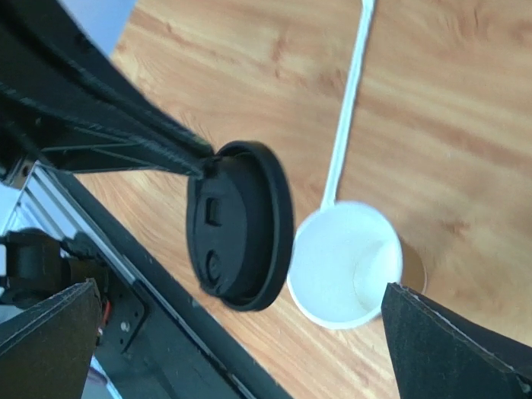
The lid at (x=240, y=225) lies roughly 9.1 cm from the fingertips.
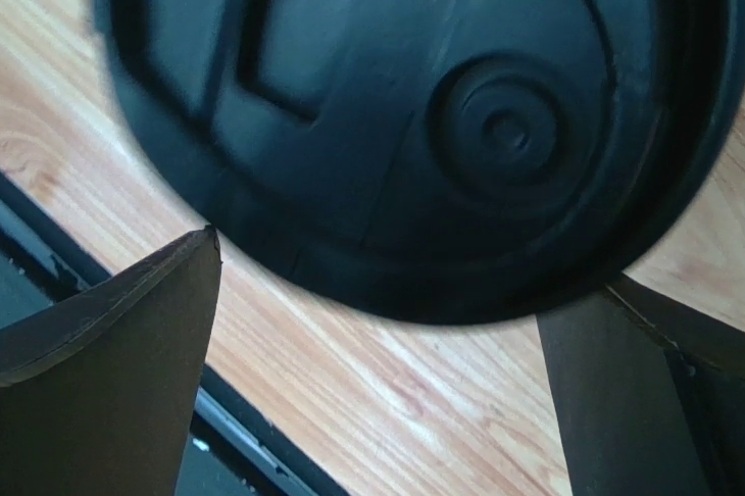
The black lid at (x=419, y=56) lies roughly 7.8 cm from the fingertips.
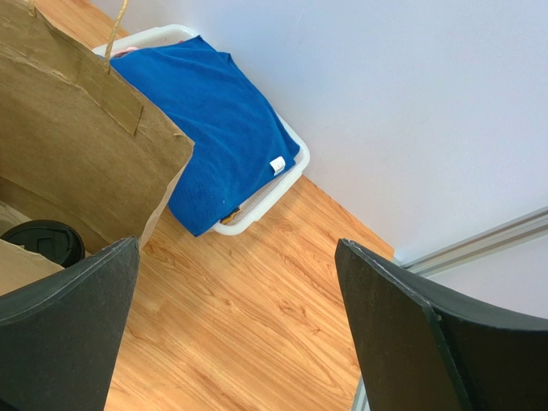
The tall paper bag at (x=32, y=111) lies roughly 31.4 cm from the fingertips.
